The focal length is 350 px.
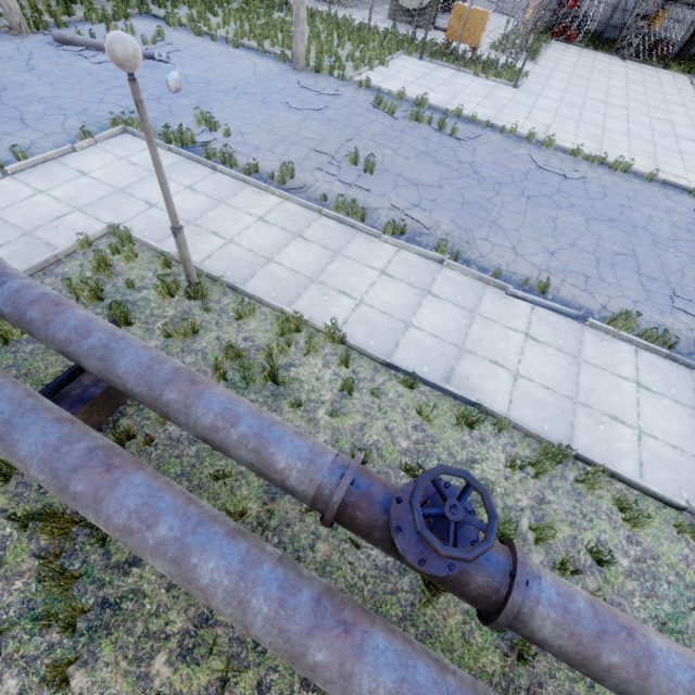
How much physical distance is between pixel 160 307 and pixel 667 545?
8054 millimetres

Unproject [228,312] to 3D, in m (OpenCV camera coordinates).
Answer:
(-2.03, -0.60, 5.93)

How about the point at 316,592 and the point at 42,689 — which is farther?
the point at 42,689

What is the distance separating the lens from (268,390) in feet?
16.8

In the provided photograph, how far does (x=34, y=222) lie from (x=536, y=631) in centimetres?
971

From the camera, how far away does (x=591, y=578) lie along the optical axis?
4148 millimetres

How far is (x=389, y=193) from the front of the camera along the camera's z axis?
29.6 feet

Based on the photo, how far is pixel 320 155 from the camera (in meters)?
9.82

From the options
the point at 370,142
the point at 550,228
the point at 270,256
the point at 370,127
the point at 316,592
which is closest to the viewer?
the point at 316,592

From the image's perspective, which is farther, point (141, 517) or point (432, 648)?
point (432, 648)

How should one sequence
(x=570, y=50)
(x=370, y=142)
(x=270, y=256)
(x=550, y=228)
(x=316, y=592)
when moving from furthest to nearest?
1. (x=570, y=50)
2. (x=370, y=142)
3. (x=550, y=228)
4. (x=270, y=256)
5. (x=316, y=592)

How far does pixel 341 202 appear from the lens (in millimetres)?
8031

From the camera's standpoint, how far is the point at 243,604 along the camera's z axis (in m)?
2.61

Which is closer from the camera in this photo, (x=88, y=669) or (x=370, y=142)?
(x=88, y=669)

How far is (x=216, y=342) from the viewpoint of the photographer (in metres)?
5.53

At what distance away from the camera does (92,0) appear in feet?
54.0

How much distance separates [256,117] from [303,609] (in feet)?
41.1

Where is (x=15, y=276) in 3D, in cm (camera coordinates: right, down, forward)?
(-403, -86, 422)

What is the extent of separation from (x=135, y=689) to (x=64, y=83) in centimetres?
1500

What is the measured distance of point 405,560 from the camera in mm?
3037

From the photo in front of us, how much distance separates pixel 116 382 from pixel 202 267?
3.17 m

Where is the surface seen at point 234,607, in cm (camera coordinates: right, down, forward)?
(-85, 196, 262)

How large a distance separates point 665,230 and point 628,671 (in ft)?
37.0
